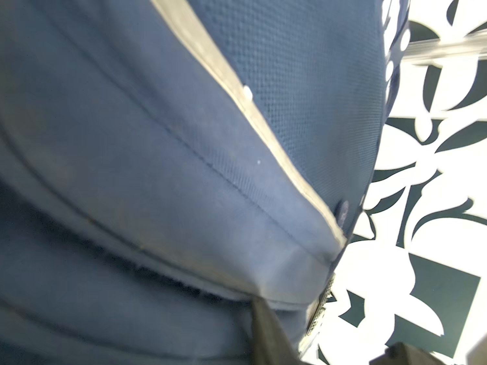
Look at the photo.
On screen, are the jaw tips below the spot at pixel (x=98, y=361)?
no
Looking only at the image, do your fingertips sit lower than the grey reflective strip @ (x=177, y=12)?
yes
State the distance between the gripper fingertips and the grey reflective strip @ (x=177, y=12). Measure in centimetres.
9.9
